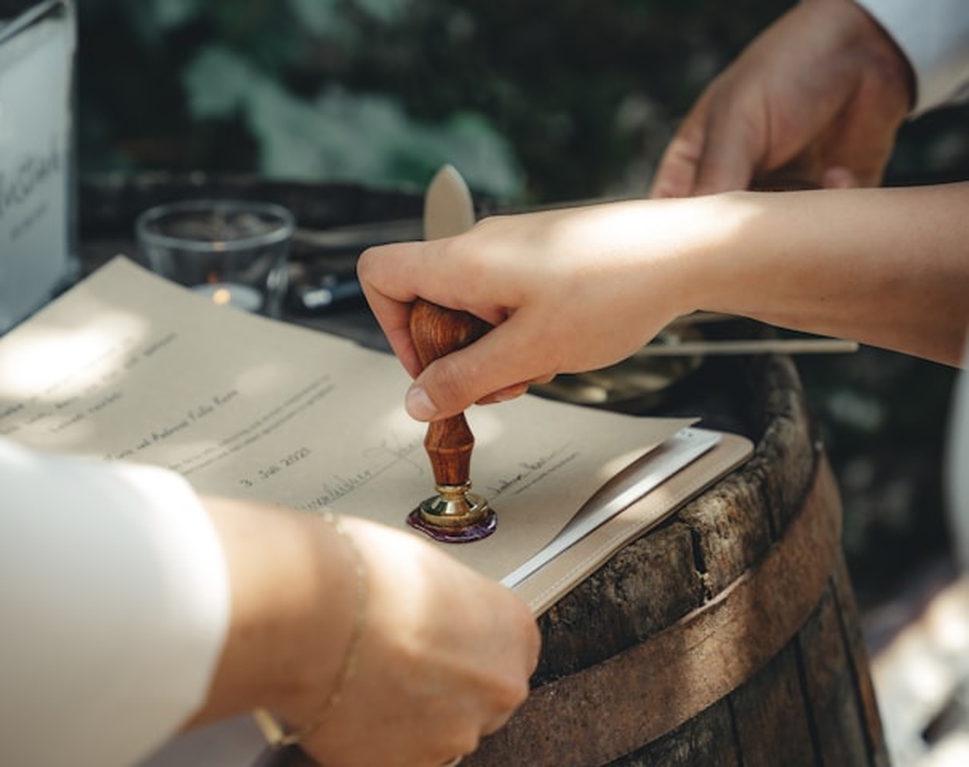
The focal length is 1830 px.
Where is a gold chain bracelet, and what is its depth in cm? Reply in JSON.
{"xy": [347, 668], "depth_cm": 52.9}
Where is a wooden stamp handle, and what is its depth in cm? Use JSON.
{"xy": [430, 347], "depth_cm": 62.1}
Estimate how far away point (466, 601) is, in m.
0.549
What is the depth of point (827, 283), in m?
0.637
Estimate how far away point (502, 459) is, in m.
0.687
